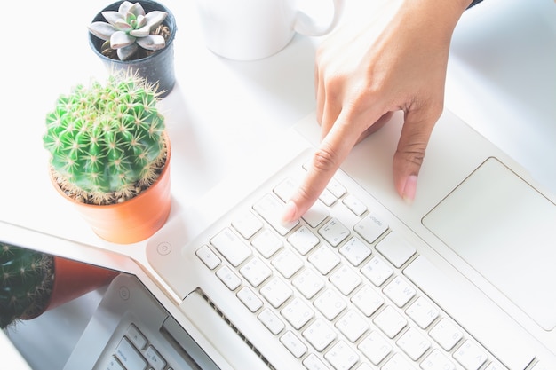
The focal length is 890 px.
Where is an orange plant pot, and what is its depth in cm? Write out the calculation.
Position in the image: (130, 211)
Opposite edges: (90, 224), (170, 198)
Size in the image = √((170 − 90)² + (224 − 198)²) = 84 px
Physical size ≈ 5.5 cm
Depth = focal length × physical size / size in the image = 890 × 5.5 / 84 = 58.3 cm
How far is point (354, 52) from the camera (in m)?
0.620
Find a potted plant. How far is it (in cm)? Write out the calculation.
Position in the image: (112, 155)
Opposite edges: (92, 81), (133, 242)
Size in the image = √((133 − 92)² + (242 − 81)²) = 166 px
Physical size ≈ 10.0 cm
Depth = focal length × physical size / size in the image = 890 × 10.0 / 166 = 53.6 cm
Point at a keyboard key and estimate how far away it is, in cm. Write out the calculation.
Position in the image: (274, 214)
Opposite edges: (261, 199), (289, 232)
Size in the image = √((289 − 261)² + (232 − 199)²) = 43 px
Physical size ≈ 2.8 cm
Depth = focal length × physical size / size in the image = 890 × 2.8 / 43 = 58.0 cm
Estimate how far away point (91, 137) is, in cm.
51.4
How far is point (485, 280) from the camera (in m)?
0.569
